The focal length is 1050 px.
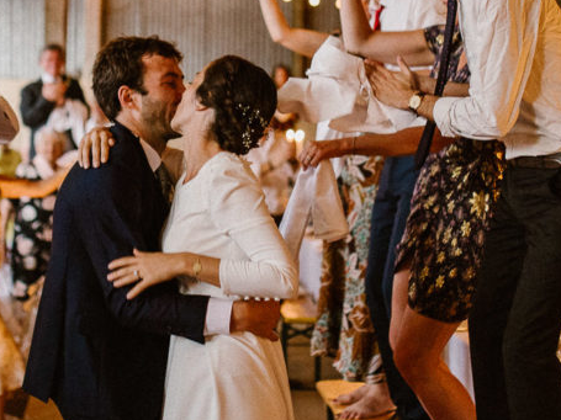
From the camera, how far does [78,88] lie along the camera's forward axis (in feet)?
25.9

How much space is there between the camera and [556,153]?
2544mm

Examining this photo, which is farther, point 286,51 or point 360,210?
point 286,51

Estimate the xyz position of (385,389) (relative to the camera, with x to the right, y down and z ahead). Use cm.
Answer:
(39, 67, 405)

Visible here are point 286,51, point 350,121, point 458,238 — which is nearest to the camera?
point 458,238

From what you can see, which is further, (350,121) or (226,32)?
(226,32)

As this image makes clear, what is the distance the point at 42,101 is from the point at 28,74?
22.8ft

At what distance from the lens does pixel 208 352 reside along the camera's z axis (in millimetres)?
2231

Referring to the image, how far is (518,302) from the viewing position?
8.30 ft

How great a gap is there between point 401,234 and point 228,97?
1.29m

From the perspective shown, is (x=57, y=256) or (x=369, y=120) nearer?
(x=57, y=256)

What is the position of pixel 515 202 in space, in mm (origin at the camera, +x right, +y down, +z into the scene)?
(563, -20, 2586)

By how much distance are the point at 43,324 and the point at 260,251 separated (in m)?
0.54

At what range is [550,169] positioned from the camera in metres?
2.53

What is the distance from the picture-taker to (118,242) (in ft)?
7.51

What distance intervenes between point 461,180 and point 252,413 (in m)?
0.99

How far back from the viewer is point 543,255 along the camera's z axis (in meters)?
2.49

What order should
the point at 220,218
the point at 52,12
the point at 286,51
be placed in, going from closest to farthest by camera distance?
the point at 220,218
the point at 52,12
the point at 286,51

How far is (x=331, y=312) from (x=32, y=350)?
7.59ft

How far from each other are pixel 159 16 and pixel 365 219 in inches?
422

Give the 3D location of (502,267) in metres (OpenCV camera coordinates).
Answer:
(0.54, 0.14, 2.65)

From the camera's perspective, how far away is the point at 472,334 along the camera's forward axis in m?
2.75

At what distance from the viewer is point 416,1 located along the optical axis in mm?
3621
